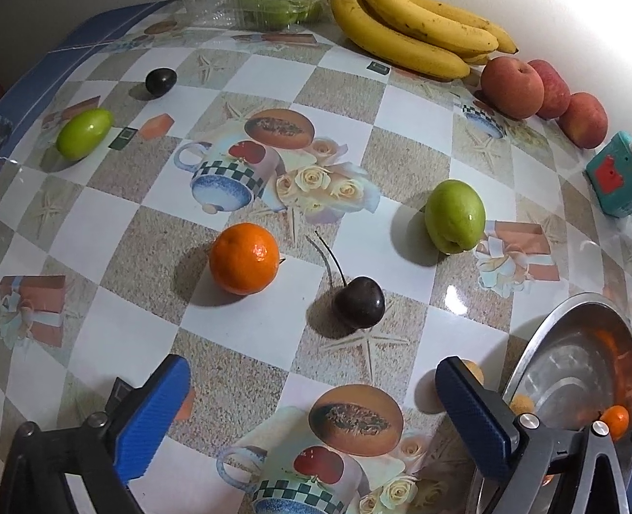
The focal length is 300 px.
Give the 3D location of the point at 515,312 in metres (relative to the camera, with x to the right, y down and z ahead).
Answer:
(0.141, 0.038, 0.172)

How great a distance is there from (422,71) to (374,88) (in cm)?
7.0

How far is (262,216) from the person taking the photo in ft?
0.594

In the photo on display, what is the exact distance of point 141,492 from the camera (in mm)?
110

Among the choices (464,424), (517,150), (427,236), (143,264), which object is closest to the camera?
(464,424)

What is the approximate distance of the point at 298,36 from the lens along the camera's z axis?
0.266 metres

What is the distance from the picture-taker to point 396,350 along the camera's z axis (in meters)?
0.159

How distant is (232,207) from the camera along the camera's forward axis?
0.182m

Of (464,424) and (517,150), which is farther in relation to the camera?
(517,150)

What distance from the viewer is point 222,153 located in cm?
19.6

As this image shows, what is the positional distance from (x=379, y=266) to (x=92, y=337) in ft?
0.612

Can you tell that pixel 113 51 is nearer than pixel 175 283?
No

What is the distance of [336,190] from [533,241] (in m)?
0.167

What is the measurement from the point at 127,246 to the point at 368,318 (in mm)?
157

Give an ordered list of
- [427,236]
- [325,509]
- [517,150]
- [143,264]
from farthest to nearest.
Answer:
1. [517,150]
2. [427,236]
3. [143,264]
4. [325,509]

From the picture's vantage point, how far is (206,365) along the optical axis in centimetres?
14.6

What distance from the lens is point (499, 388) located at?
0.153m

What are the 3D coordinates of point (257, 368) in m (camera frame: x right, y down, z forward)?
(-0.031, 0.060, 0.148)

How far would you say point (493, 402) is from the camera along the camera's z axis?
0.072m

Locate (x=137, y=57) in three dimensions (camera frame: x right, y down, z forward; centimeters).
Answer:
(-20.4, -23.6, 23.9)

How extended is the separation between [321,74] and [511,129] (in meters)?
0.204

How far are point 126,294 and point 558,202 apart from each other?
0.367m

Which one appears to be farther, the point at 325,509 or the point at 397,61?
the point at 397,61
